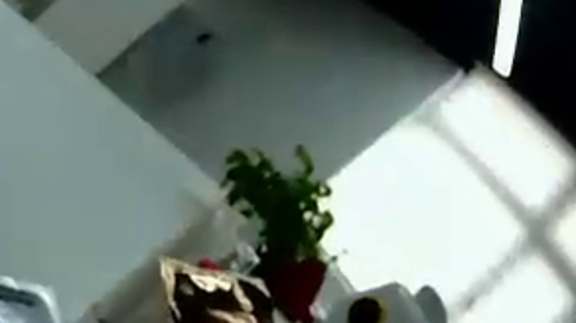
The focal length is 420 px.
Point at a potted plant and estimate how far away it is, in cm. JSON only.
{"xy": [283, 201], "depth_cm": 113.0}
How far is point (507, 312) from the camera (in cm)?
209.2
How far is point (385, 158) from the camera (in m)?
2.701
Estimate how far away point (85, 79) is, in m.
1.107
